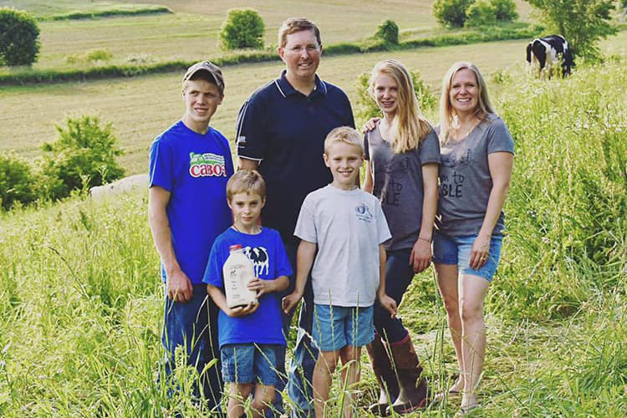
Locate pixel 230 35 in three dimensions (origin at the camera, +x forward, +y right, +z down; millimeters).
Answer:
(47812, -5571, -11619)

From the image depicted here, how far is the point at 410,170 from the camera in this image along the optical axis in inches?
145

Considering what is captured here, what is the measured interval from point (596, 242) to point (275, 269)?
2235 mm

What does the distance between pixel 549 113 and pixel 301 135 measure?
3.28 metres

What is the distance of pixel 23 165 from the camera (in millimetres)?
15750

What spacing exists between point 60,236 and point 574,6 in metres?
22.1

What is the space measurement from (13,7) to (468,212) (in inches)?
2155

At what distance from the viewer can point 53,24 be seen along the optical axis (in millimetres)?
52688

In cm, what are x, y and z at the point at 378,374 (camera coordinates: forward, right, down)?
(391, 35, 90)

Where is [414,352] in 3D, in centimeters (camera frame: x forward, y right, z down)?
(384, 54, 77)

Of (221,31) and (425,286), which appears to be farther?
(221,31)

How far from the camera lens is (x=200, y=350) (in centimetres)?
332

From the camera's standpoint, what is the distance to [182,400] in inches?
107

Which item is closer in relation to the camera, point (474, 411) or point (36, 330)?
point (474, 411)

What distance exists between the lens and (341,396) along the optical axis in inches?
98.2

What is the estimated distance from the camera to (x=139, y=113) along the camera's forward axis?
92.1 ft

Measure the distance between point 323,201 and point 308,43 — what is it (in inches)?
31.4

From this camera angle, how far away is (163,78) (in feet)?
119

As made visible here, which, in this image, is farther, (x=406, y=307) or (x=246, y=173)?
(x=406, y=307)

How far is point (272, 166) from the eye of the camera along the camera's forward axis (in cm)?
368

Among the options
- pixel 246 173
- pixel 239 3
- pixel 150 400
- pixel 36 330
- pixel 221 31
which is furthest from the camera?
pixel 239 3

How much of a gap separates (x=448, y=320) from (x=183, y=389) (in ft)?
5.18

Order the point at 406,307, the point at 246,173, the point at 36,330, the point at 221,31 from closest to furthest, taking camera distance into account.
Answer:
the point at 246,173
the point at 36,330
the point at 406,307
the point at 221,31
